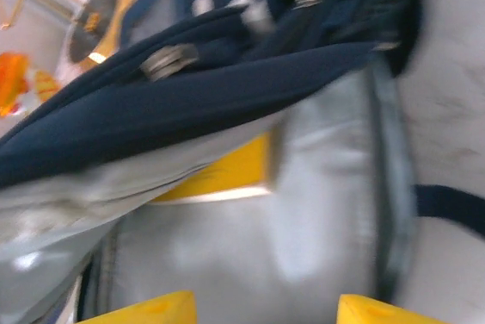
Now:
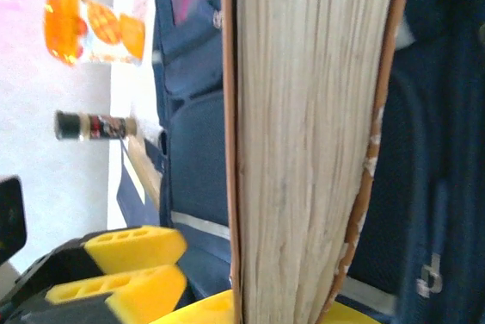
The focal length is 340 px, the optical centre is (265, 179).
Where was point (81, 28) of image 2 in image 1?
[23, 87]
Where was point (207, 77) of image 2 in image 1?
hidden
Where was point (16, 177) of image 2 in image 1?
out of view
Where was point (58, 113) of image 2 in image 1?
out of view
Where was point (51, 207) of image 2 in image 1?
out of view
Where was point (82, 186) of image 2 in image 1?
out of view
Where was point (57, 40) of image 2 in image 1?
out of view
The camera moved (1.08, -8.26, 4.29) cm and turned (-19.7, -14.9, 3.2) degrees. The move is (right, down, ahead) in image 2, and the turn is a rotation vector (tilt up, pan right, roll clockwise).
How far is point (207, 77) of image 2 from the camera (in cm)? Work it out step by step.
Match in image 1: hidden, so can't triangulate
Estimated depth ≈ 25.6 cm
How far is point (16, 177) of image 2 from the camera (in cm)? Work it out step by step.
Match in image 1: out of view, so can't triangulate
Estimated depth ≈ 19.0 cm
